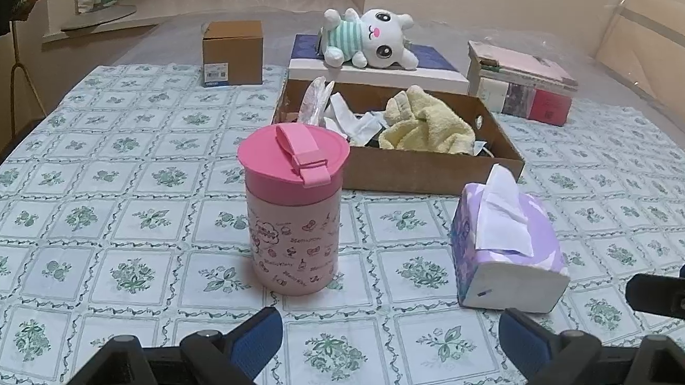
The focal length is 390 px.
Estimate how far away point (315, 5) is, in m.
1.51
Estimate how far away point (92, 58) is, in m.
1.18
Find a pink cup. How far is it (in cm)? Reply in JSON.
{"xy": [293, 210], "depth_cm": 29.3}
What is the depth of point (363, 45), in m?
0.67
